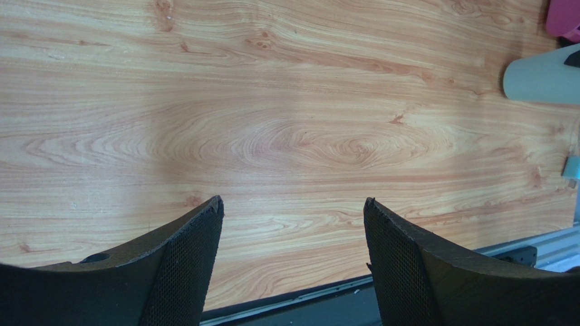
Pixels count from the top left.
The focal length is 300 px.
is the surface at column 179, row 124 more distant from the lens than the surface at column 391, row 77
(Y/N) N
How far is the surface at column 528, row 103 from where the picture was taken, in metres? It's 0.493 meters away.
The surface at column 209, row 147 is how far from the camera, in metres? 0.282 meters from the camera.
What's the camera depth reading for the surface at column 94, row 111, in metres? The surface at column 94, row 111 sits about 0.240 meters away.
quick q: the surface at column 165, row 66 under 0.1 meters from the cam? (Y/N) N
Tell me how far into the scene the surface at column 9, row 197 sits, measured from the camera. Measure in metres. Close to 0.223 meters.
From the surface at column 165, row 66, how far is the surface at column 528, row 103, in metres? roughly 0.562 meters
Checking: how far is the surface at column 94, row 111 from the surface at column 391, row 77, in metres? 0.316 meters or so.
